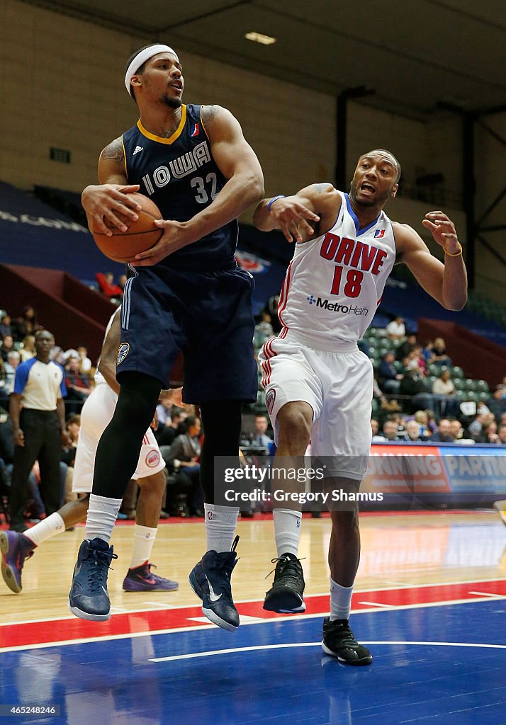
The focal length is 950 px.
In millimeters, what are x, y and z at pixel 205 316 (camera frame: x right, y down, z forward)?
(-192, -186, 3867)

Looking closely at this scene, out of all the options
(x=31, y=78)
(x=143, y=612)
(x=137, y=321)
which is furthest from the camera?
(x=31, y=78)

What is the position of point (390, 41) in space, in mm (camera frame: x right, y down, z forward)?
(3229, -7528, 22219)

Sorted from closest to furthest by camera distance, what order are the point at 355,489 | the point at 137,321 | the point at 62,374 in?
the point at 137,321 < the point at 355,489 < the point at 62,374

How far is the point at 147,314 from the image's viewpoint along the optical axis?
12.3 ft

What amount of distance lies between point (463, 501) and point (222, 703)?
11436 millimetres

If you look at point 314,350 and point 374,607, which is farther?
point 374,607

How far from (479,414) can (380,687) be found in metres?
13.1

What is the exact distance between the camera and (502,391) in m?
19.2

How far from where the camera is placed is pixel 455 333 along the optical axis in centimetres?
2548

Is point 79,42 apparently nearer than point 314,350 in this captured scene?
No

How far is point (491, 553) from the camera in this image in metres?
9.49

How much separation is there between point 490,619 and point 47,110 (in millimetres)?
18004

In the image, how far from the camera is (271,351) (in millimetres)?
4562

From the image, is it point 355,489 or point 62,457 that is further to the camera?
point 62,457

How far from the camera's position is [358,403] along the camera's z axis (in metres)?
4.41

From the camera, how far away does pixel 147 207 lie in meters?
3.63

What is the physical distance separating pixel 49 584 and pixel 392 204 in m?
21.4

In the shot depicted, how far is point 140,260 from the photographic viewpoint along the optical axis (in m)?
3.67

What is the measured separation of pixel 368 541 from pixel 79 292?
9.81 meters

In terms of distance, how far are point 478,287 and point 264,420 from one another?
1721cm

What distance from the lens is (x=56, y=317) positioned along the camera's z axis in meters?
17.6

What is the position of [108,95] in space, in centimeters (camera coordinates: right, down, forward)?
(-334, -620, 2198)
